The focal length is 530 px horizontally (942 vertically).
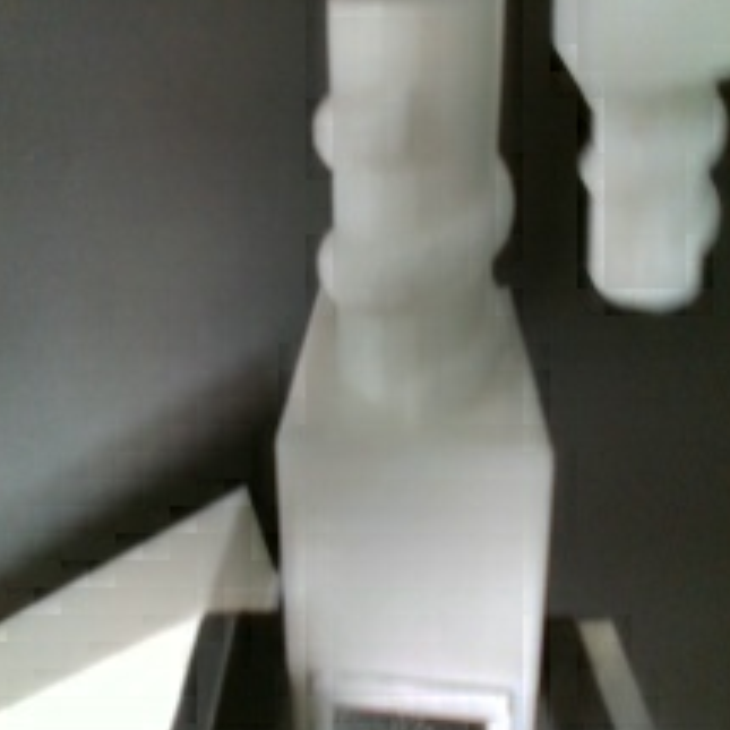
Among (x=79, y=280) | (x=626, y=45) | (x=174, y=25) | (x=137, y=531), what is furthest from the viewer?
(x=137, y=531)

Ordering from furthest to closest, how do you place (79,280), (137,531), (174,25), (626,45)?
(137,531)
(79,280)
(174,25)
(626,45)

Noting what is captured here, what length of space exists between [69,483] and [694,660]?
189mm

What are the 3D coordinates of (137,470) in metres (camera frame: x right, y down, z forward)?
(-0.068, 0.018, 0.162)

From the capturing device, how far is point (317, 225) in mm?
135

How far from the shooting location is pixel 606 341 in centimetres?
13.4

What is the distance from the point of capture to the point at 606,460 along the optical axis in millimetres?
143

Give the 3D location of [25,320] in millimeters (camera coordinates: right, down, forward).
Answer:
(-96, -7, 153)

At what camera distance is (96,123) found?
0.441 feet

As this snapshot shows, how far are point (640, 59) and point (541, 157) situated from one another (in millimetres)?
33

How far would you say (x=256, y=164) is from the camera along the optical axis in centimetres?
13.3

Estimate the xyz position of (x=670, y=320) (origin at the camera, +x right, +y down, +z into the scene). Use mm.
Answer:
(74, -6, 131)

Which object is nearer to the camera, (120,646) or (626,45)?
(626,45)

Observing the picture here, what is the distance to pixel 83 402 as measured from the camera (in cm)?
15.8

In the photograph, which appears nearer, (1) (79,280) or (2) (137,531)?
(1) (79,280)

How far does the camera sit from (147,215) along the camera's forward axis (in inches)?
5.50

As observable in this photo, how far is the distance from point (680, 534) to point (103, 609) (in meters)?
0.163

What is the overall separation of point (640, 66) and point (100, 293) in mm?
133

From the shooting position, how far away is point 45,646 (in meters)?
0.160

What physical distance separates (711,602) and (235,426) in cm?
13.7

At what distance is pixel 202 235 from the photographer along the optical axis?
0.457 feet

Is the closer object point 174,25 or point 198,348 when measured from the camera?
point 174,25

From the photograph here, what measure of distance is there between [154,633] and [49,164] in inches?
2.89
